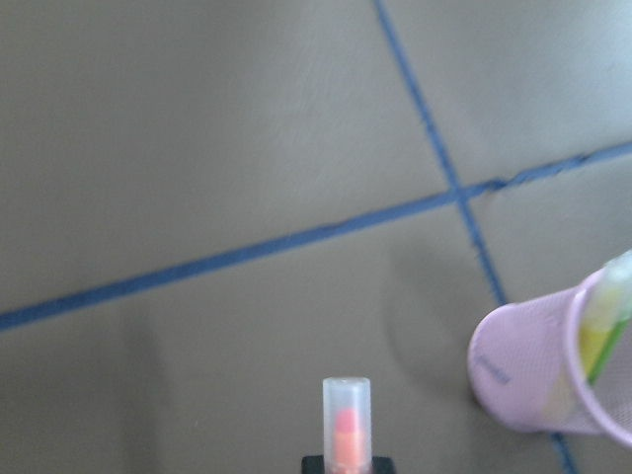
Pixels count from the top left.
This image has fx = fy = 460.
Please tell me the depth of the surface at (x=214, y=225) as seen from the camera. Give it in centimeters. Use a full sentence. In camera coordinates, the surface at (x=214, y=225) has a depth of 30.3cm.
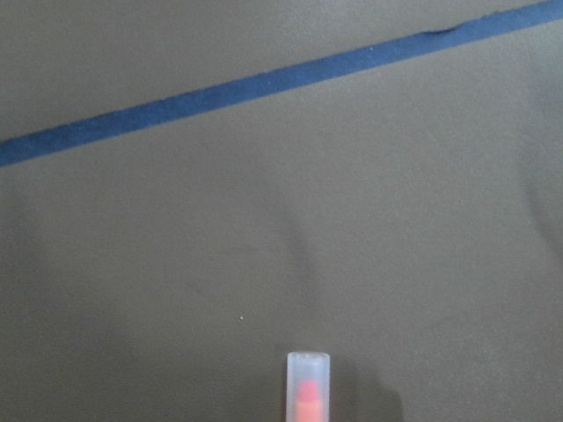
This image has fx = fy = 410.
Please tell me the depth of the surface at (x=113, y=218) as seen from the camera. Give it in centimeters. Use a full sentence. In camera coordinates, the surface at (x=113, y=218) has a depth of 16.0cm.
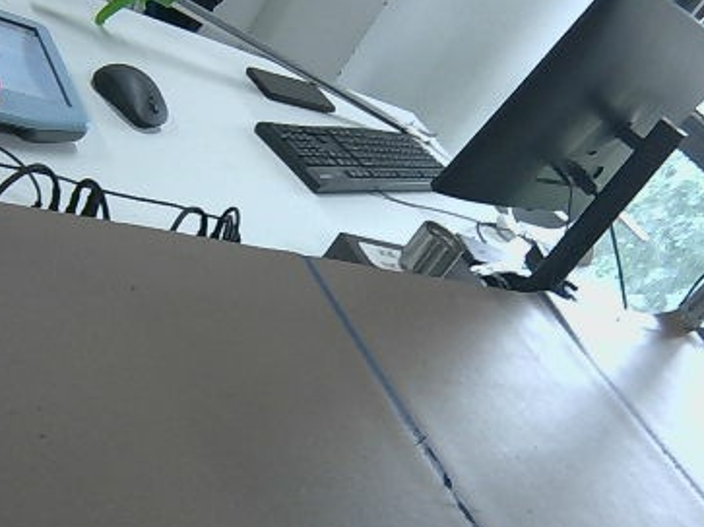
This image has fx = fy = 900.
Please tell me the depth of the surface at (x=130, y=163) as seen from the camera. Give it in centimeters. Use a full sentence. In camera coordinates, the surface at (x=130, y=163) has a depth of 101.6cm.
